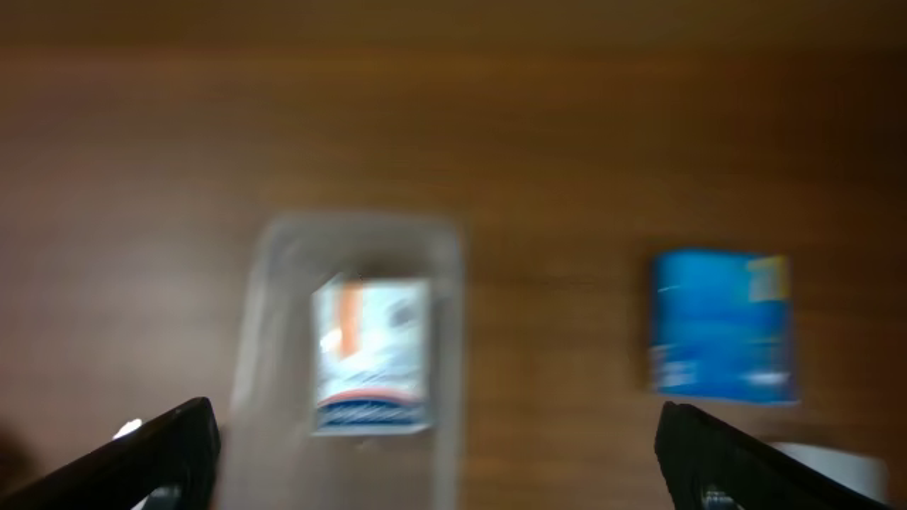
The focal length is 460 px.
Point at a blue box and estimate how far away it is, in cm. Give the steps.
Location: (723, 352)
Endpoints: (722, 399), (729, 253)
Size in the image = √((729 - 722)² + (399 - 253)²) = 146 px
True size ≈ 11.5 cm
Distance from the camera = focal length · true size / size in the image = 460 · 11.5 / 146 = 36.2 cm
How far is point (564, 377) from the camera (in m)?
0.38
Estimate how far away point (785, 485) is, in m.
0.06
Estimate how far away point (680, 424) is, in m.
0.09
